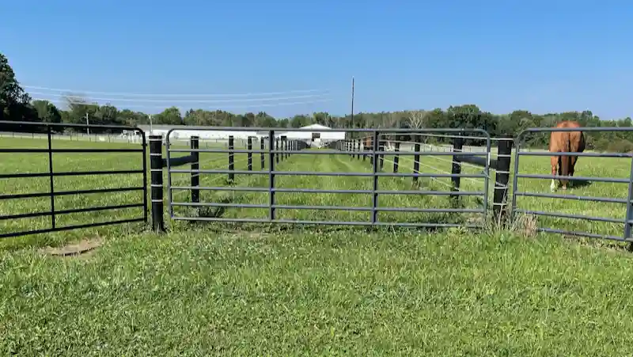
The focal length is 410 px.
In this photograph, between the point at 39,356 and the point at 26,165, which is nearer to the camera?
the point at 39,356

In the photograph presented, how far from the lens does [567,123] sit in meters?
10.6

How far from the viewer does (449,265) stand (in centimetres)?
432

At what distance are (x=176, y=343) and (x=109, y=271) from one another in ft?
5.42

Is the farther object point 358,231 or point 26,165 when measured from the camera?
point 26,165

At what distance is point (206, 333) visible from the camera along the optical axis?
296 cm

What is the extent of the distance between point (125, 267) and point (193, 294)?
3.47 ft

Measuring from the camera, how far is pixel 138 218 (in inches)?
236

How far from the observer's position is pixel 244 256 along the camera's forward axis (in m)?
4.58

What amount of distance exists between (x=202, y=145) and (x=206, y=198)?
53.7 m

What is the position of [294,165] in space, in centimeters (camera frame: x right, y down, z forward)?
(-97, -57, 1823)

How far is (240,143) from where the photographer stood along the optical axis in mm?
45656

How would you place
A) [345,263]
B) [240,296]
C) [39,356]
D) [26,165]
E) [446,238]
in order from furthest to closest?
[26,165] > [446,238] > [345,263] > [240,296] > [39,356]

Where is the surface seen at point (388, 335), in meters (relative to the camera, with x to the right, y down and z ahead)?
(0.52, 1.13, 2.95)

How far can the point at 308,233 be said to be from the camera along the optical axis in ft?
18.2

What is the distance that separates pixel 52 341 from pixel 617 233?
6.63 meters

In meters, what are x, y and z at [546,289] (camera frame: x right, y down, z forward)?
(2.09, 1.01, 3.71)

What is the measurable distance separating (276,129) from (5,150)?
3310 millimetres

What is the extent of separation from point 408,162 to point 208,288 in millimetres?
18122

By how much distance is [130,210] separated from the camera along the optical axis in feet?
23.3

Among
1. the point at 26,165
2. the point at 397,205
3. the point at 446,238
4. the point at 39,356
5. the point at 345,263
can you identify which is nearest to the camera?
the point at 39,356

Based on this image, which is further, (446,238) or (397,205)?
(397,205)

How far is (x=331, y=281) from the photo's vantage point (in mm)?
3855
